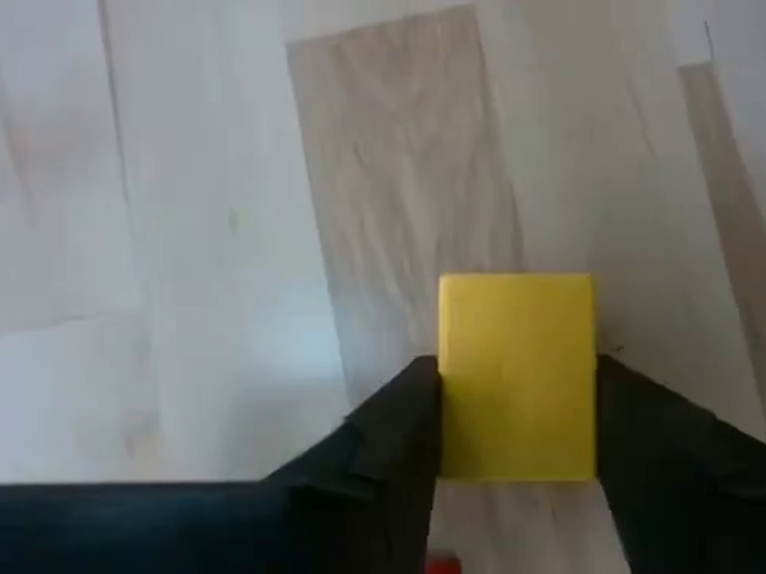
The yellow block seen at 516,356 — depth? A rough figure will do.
It's 9 centimetres away.

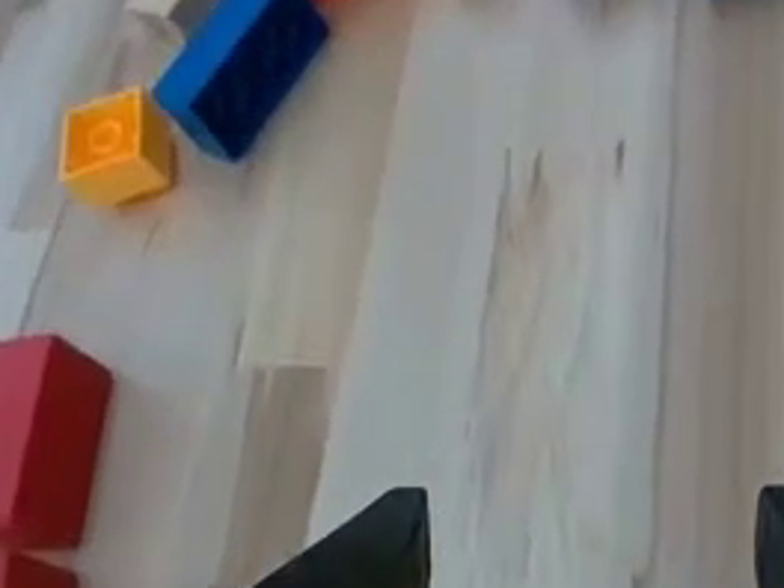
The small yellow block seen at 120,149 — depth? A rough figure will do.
It's 34 centimetres away.

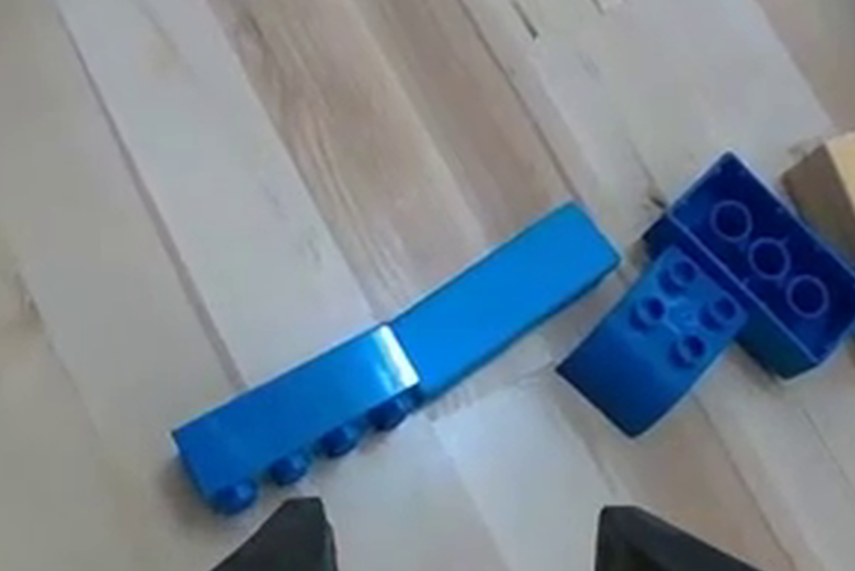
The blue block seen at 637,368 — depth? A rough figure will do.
It's 28 centimetres away.

